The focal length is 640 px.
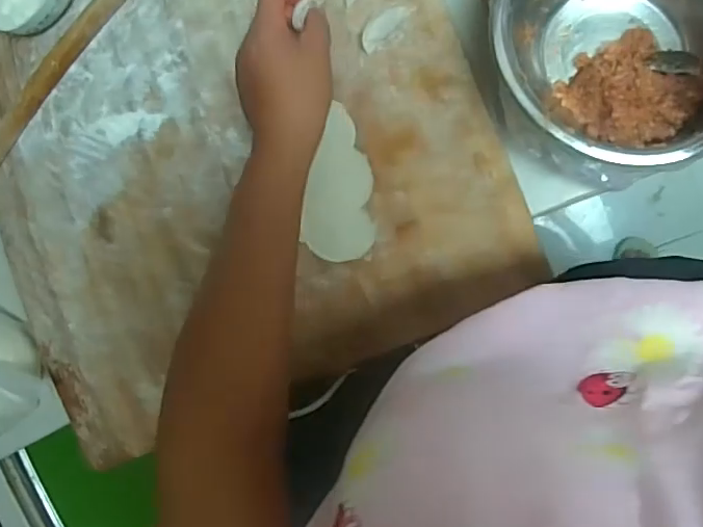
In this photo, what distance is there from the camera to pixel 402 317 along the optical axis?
513 mm

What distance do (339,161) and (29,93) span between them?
31.9cm

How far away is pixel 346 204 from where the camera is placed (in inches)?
20.10

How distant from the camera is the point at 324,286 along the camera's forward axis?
52.1 centimetres

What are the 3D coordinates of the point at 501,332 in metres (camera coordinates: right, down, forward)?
(0.077, 0.035, 0.322)

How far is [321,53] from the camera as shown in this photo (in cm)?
42.1

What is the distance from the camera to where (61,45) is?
528 millimetres

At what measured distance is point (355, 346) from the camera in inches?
20.50

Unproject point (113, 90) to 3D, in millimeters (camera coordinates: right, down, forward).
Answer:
(-225, -160, 546)

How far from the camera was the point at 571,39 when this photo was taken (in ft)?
1.51

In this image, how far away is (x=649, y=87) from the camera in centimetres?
41.5

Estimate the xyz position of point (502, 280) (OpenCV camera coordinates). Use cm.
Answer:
(12.0, 1.3, 49.9)

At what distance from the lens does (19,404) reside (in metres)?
0.58
